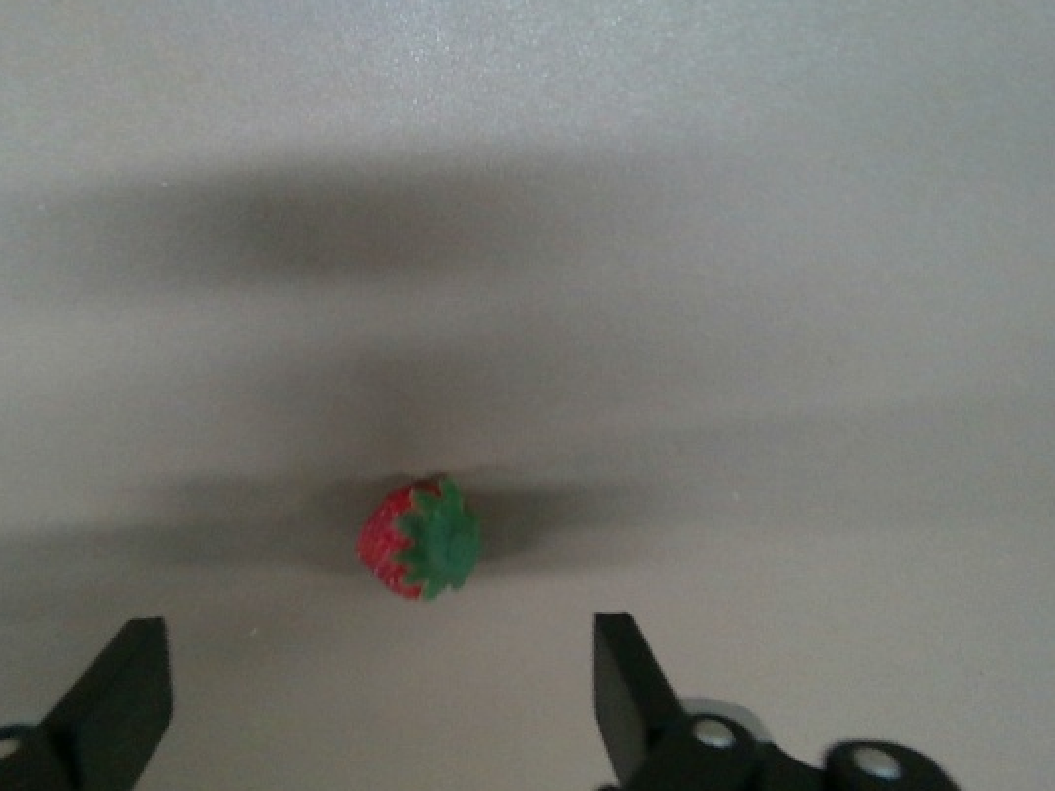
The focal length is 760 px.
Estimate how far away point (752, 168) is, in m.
0.19
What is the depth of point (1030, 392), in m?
0.21
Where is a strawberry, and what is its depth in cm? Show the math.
Pixel: (422, 538)
Opposite edges: (384, 498), (465, 579)
Span in the image = √((465 - 384)² + (579 - 498)²) = 115 px
Actual span ≈ 3.2 cm
Depth = focal length × actual span / span in the image = 760 × 3.2 / 115 = 21.1 cm
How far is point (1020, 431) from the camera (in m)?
0.21
